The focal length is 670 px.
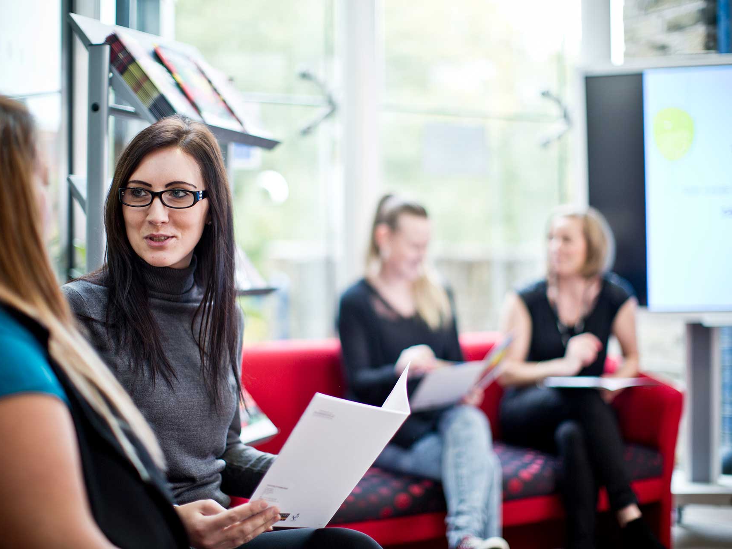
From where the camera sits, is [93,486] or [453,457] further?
[453,457]

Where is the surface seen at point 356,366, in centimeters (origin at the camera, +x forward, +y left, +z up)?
(226, 3, -31)

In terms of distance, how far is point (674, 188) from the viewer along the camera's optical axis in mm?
2569

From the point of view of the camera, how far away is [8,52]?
2020 millimetres

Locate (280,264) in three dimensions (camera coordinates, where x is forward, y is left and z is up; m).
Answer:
(3.40, 0.43, 0.05)

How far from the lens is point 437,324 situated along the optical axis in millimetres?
2461

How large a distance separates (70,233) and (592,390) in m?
1.84

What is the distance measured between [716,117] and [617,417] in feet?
3.99

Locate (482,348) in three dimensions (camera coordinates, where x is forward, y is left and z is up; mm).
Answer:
(2734, -479, -305)

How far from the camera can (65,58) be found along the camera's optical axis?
82.9 inches

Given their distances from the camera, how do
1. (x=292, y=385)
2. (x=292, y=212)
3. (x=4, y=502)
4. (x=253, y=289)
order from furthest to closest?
(x=292, y=212)
(x=292, y=385)
(x=253, y=289)
(x=4, y=502)

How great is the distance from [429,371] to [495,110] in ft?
5.87

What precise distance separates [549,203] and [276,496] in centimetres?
288

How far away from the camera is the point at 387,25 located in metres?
3.20

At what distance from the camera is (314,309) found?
3.36 meters

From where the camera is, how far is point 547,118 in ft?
11.4

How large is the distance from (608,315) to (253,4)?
210 cm

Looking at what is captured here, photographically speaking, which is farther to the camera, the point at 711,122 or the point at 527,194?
the point at 527,194

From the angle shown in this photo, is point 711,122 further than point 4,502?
Yes

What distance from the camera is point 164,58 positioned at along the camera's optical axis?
1.66m

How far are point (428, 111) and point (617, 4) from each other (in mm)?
1028

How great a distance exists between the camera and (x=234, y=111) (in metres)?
1.78

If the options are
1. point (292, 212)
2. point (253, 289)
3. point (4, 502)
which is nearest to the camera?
point (4, 502)
